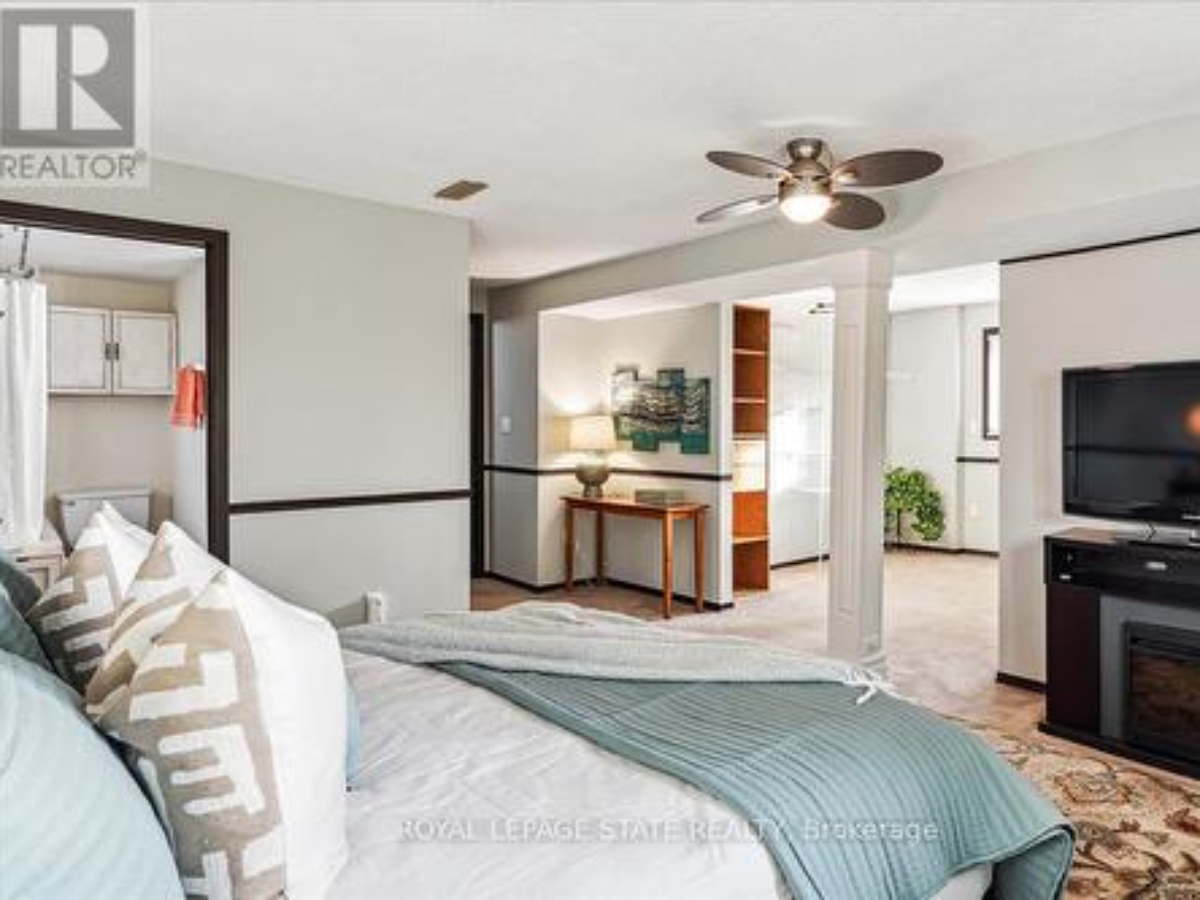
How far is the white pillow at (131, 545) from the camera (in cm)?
145.6
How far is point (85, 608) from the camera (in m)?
1.359
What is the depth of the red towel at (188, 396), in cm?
365.2
